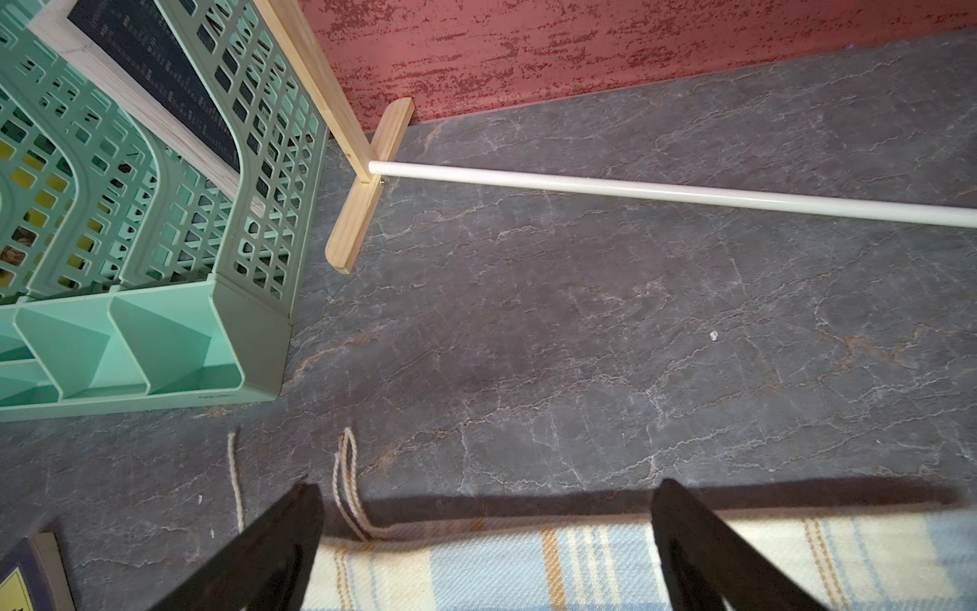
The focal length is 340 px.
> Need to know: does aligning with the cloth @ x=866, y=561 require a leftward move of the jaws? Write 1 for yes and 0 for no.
0
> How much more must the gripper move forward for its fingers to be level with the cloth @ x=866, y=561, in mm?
47 mm
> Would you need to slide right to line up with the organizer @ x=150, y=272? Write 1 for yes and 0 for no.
0
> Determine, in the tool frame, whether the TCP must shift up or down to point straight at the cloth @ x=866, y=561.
down
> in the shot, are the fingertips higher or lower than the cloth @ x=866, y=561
higher
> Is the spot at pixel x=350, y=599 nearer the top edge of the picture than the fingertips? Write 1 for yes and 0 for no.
0
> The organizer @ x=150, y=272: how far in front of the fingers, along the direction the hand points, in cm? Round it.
20 cm
